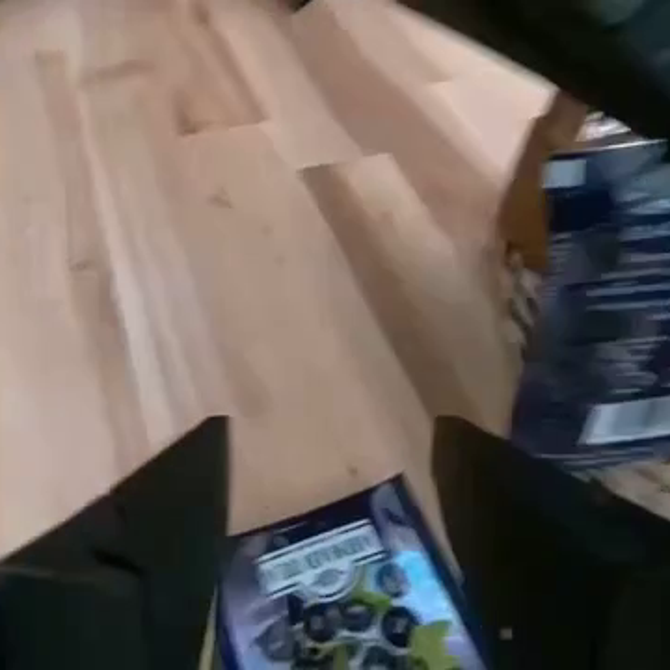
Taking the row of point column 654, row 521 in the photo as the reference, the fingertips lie above it.
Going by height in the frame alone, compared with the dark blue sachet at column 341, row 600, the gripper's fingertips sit higher.
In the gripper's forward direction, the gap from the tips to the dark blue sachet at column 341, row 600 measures 2.4 cm.
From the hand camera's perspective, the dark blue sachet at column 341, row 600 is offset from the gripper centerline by 6.1 cm down.
